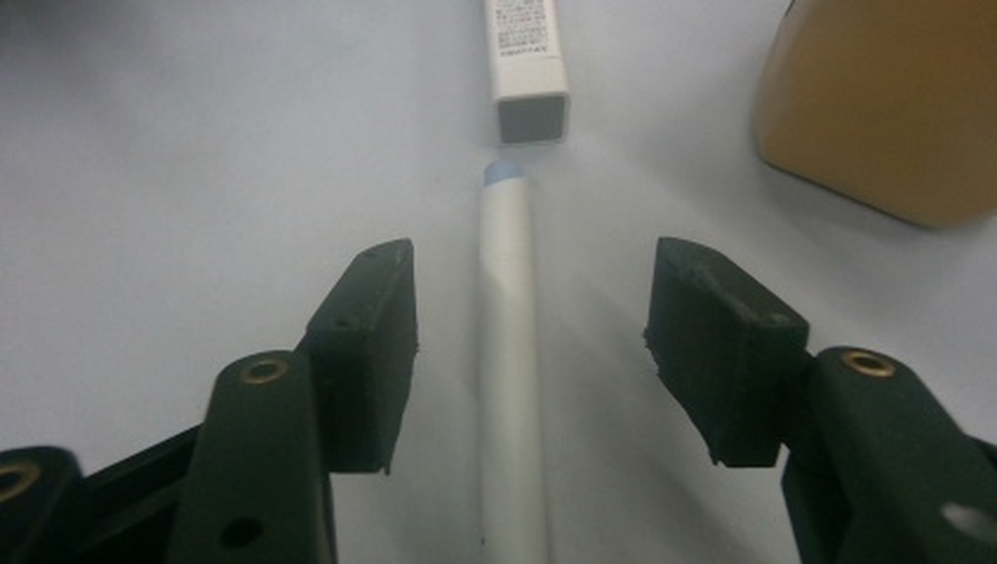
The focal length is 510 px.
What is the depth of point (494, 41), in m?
0.134
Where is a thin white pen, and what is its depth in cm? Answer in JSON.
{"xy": [511, 318], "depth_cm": 11.6}
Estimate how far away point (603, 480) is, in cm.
10.4
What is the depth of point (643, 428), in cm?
10.8
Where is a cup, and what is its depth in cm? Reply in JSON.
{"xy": [885, 106], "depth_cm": 9.9}
